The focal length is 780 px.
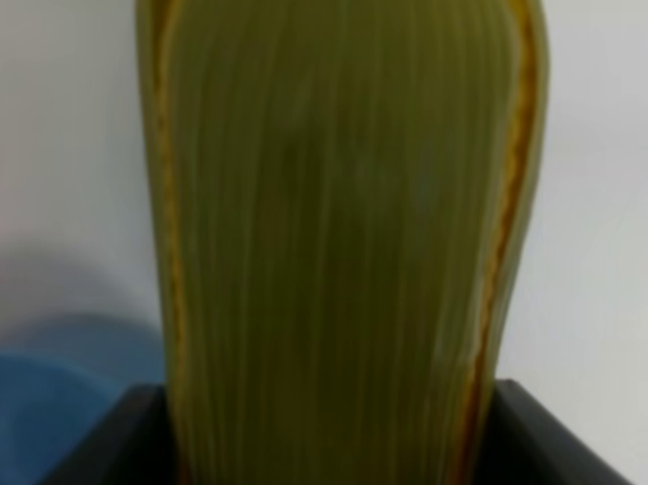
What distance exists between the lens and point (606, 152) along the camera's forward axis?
0.854 feet

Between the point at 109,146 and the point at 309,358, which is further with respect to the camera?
the point at 109,146

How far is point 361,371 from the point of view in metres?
0.091

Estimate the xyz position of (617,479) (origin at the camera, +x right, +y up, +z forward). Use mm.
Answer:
(33, -27, 90)

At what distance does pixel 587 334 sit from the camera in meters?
0.276

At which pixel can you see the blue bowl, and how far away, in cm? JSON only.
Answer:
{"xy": [1, 425], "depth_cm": 31.6}

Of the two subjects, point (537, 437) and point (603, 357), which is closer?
point (537, 437)

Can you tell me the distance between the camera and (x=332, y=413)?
3.61 inches

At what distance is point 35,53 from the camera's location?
0.924 feet

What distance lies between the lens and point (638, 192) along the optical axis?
10.31 inches

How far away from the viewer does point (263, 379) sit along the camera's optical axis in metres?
0.090

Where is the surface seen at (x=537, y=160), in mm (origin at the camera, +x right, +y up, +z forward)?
(71, 27, 262)

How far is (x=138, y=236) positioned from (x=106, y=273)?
0.066ft

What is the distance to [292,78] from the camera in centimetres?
8.1

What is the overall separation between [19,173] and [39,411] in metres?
0.094

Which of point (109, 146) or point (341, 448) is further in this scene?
point (109, 146)

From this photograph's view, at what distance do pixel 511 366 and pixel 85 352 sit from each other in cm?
15.0
